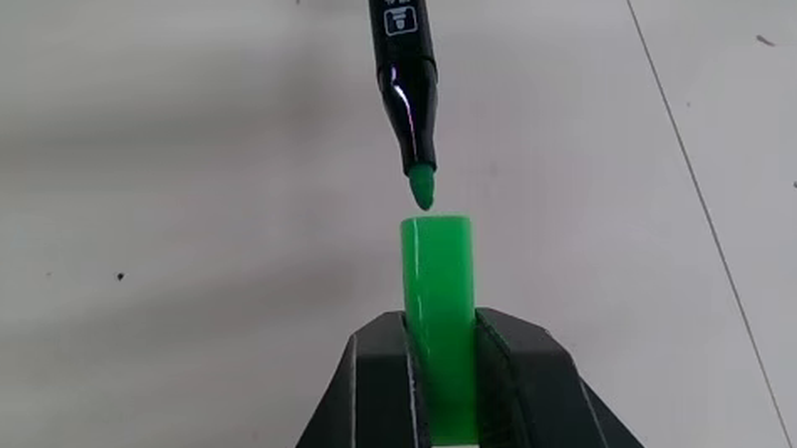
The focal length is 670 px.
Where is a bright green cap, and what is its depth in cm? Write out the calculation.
Pixel: (437, 314)
Endpoints: (436, 215), (445, 444)
Apparent size = √((445 - 436)² + (444 - 215)²) = 229 px
Actual size ≈ 3.3 cm
Distance from the camera = focal length · actual size / apparent size = 670 · 3.3 / 229 = 9.7 cm
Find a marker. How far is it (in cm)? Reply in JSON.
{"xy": [395, 22], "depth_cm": 13.8}
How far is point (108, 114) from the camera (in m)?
0.174
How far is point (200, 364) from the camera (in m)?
0.166
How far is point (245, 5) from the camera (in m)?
0.198
